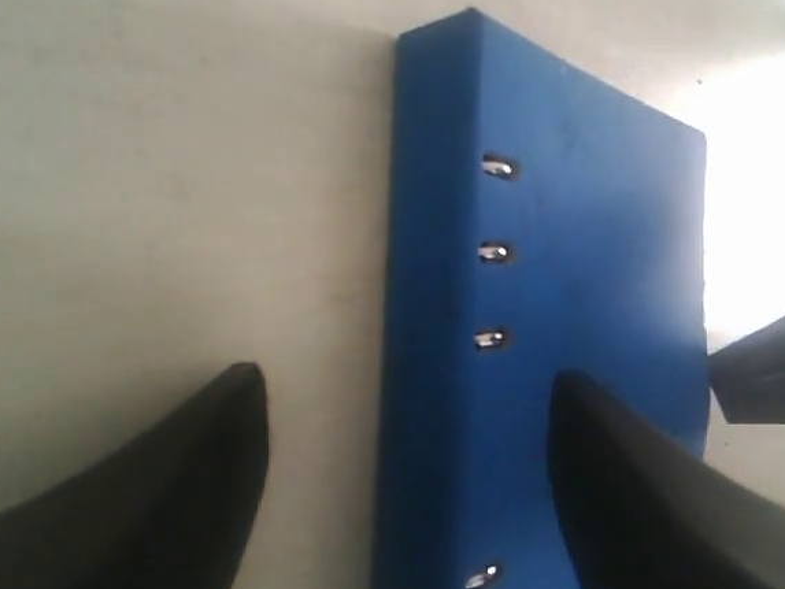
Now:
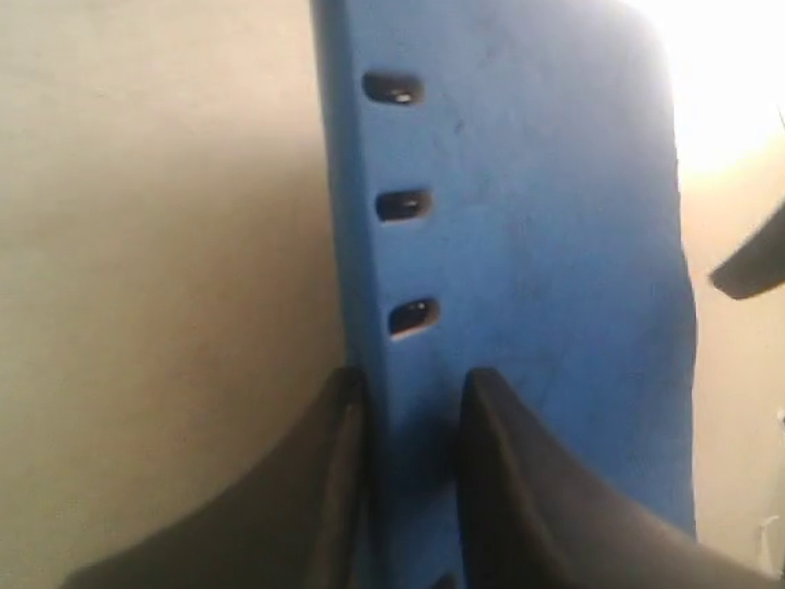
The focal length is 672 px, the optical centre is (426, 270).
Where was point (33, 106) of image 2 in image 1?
out of view
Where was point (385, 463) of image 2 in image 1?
on the gripper
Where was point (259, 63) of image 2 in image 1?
[633, 39]
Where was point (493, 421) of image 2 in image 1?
on the gripper
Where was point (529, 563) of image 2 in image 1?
on the gripper
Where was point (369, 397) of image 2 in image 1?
on the gripper
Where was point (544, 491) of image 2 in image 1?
on the gripper
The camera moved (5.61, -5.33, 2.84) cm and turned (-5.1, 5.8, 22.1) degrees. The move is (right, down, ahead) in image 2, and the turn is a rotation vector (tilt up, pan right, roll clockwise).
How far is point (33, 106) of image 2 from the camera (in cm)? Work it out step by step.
Same point in image 1: out of view, so can't triangulate
Depth ≈ 14.7 cm
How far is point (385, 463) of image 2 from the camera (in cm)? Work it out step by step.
Same point in image 1: it moves with the camera, so can't triangulate
Depth ≈ 8.4 cm
